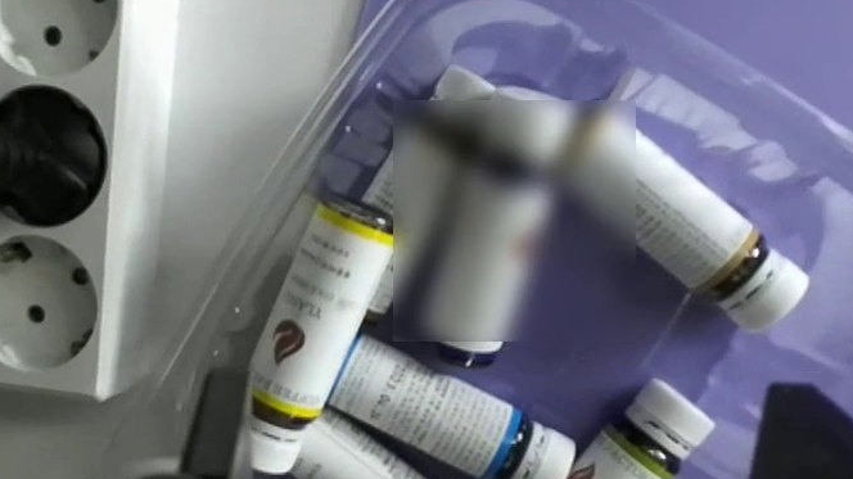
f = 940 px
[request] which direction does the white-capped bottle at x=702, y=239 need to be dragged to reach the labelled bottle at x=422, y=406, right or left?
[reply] Left.
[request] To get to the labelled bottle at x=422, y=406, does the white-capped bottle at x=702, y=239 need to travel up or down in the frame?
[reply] Down.
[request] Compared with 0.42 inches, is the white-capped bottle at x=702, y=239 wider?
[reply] Yes.
